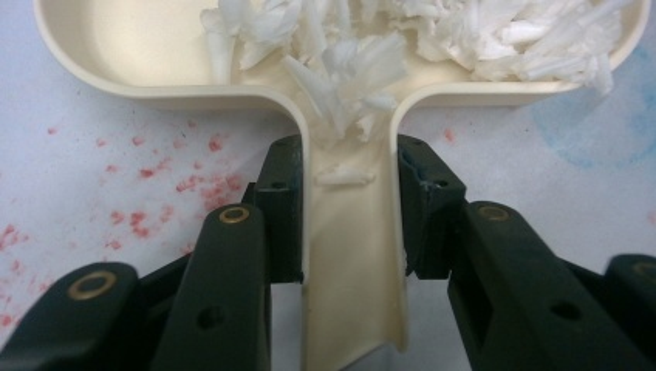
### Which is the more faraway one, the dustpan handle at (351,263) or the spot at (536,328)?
the dustpan handle at (351,263)

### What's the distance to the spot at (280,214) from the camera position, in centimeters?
7.2 cm

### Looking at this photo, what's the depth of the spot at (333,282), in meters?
0.095 m

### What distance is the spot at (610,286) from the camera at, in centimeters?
5.9 cm

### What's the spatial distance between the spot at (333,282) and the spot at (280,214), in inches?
1.3 in

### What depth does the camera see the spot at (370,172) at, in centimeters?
9.7 cm

